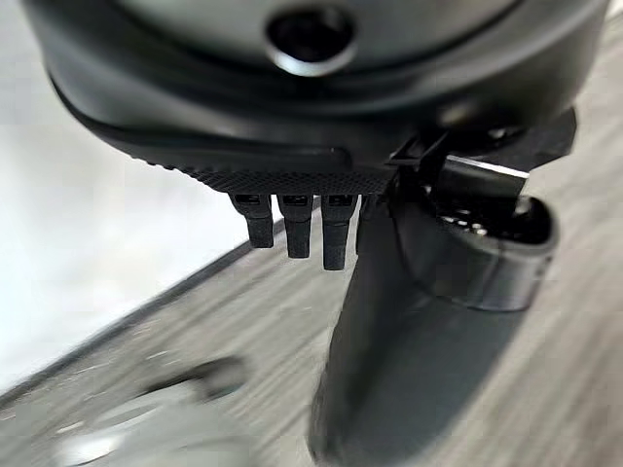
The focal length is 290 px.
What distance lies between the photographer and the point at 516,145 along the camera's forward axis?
5.3cm

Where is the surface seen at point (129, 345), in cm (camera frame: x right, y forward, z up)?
(-35.8, 54.1, -18.5)

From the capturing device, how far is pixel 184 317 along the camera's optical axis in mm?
579

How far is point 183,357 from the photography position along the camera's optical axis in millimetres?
567

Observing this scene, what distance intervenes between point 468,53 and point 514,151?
0.066 feet

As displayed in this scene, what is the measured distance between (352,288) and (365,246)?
0.040ft

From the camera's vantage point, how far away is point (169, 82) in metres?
0.047

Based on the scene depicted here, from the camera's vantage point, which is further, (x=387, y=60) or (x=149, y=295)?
(x=149, y=295)

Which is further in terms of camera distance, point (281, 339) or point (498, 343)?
point (281, 339)

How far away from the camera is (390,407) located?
70 mm

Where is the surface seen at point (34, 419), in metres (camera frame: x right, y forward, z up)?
(-0.477, 0.473, -0.287)

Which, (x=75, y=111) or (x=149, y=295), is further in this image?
(x=149, y=295)

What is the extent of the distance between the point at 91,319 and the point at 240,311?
24.8 cm

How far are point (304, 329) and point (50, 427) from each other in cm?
46.1

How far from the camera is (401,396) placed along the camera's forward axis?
2.69 inches

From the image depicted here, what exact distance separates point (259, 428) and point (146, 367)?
24.6cm

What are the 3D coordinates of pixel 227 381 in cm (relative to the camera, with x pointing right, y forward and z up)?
(-19.3, 58.2, -27.0)

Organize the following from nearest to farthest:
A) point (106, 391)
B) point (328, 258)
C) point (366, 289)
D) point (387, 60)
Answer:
point (387, 60)
point (366, 289)
point (328, 258)
point (106, 391)

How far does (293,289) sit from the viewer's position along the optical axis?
674 mm

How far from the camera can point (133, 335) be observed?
54.5cm

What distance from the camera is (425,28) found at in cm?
4.2

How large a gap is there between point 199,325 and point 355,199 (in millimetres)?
570

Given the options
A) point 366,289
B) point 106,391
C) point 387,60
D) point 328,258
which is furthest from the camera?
point 106,391
